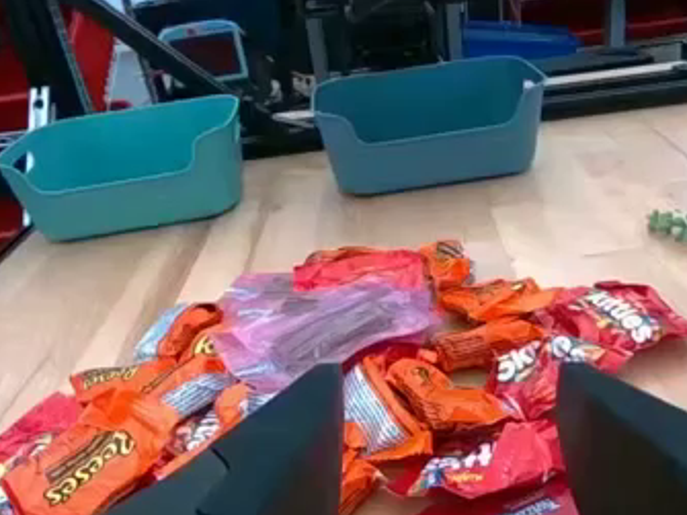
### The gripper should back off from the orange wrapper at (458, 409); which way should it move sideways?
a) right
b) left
b) left

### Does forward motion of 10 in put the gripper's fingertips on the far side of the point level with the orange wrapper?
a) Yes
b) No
a) Yes

